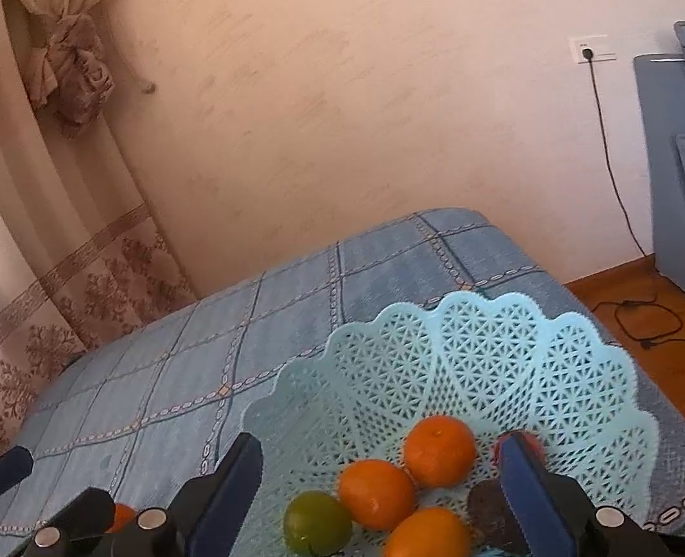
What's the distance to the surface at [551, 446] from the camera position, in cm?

It's roughly 17.1 centimeters from the lens.

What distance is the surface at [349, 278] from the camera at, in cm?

Maybe 45.6 centimeters.

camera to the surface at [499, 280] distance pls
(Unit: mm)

Its depth is about 340 millimeters.

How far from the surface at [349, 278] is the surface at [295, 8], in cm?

My estimate is 96.1 centimeters.

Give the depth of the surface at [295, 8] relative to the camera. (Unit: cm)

96.3 centimeters or so.

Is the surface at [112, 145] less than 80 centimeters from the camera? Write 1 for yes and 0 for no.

0

